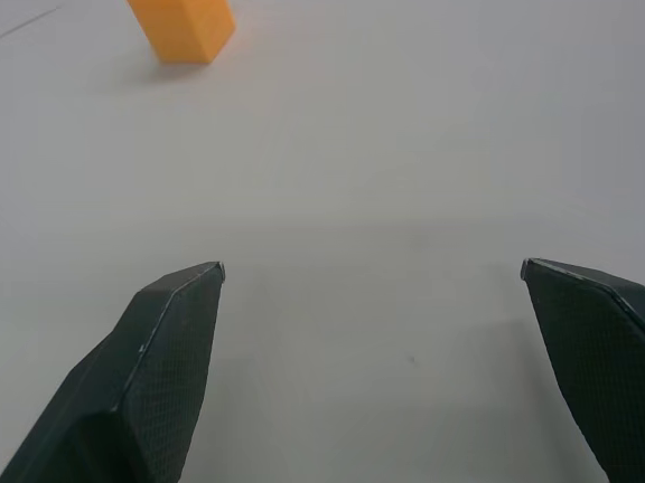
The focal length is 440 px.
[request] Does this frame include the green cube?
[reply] No
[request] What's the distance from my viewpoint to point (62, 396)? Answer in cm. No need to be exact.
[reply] Somewhere near 6 centimetres.
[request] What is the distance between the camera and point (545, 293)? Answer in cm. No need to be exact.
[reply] The camera is 9 centimetres from point (545, 293).
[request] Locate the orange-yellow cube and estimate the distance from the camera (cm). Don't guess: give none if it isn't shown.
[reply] (180, 15), 20 centimetres
